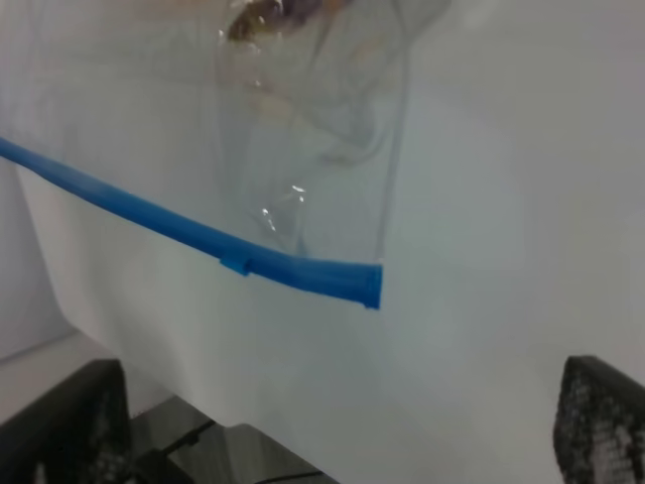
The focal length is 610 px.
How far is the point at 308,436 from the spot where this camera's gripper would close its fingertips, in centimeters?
30.9

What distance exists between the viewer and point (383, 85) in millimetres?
267

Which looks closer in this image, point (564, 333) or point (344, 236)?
point (564, 333)

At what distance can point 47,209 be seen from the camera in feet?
2.33

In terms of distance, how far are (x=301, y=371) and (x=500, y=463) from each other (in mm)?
150

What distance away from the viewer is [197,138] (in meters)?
0.40

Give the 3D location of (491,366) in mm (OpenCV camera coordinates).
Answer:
(75, 52, 266)

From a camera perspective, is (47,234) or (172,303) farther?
(47,234)

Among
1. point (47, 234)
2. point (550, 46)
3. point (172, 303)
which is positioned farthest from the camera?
point (47, 234)

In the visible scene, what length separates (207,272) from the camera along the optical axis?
1.509 feet

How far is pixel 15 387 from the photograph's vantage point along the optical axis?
1.11m

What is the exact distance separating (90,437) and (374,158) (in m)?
0.20

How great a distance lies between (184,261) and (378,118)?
0.26 metres

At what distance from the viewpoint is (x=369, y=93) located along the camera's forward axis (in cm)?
27.4

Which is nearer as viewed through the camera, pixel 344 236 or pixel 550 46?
pixel 550 46

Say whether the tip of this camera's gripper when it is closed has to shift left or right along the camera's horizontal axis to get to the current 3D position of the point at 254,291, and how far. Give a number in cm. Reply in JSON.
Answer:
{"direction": "left", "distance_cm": 4.9}

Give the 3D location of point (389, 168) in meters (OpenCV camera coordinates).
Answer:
(0.032, -0.036, 0.280)

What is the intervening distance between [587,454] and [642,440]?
18 millimetres

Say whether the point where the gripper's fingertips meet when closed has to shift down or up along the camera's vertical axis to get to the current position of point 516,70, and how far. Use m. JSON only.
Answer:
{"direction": "up", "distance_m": 0.093}

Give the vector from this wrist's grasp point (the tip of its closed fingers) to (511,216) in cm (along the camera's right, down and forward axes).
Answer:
(6.9, -4.2, 11.6)

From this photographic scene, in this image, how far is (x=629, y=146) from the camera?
195 millimetres

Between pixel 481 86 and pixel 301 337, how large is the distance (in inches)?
8.11

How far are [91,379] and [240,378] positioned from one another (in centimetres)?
37.6

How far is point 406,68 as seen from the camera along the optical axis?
256 millimetres

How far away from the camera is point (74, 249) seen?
2.243 feet

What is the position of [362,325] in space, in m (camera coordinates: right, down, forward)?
(0.023, 0.043, 0.332)

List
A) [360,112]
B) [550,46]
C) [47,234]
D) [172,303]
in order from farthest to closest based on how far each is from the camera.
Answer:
[47,234]
[172,303]
[360,112]
[550,46]
